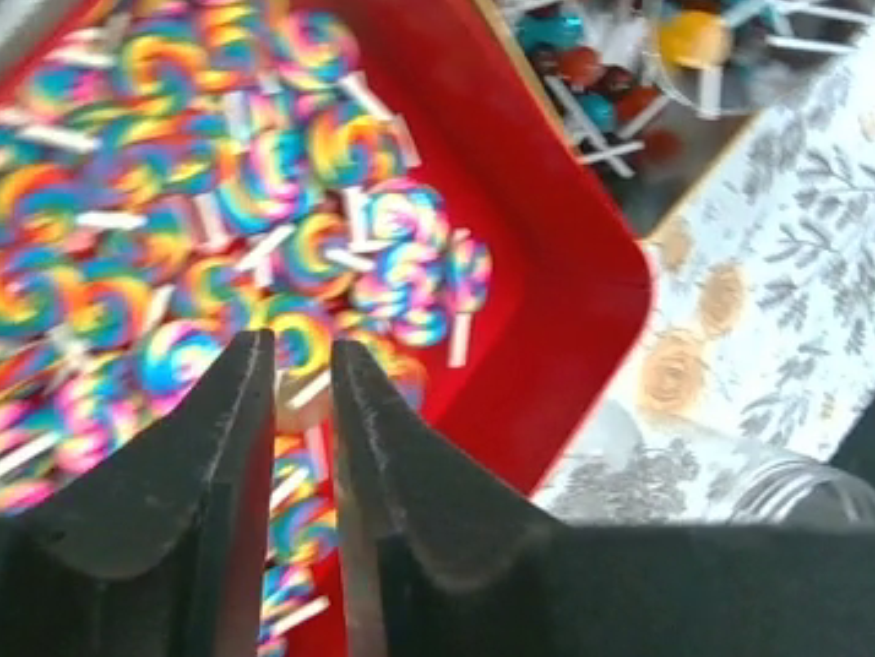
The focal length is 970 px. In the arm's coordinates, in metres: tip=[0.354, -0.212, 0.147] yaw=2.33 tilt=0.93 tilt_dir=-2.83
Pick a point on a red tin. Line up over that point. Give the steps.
Red tin: at (562, 246)
Spot straight below the gripper: (81, 282)
Gap right in the picture: about 0.152 m
Gap up in the picture: about 0.005 m
Picture right, in the arm's axes = (cos(yaw), sin(yaw)) = (cos(2.33), sin(2.33)) = (-0.688, 0.725)
Picture up, in the arm's axes = (-sin(yaw), cos(yaw)) = (-0.725, -0.688)
Move = gap right * picture right + gap up * picture up = 0.152 * (-0.688, 0.725) + 0.005 * (-0.725, -0.688) = (-0.108, 0.107) m
Goal = tip + move = (0.354, -0.212) + (-0.108, 0.107) = (0.246, -0.105) m
Distance to move = sqrt((-0.108)^2 + 0.107^2) = 0.152 m
Lined up before moving (within 0.02 m)? 0.152 >= 0.02, so no
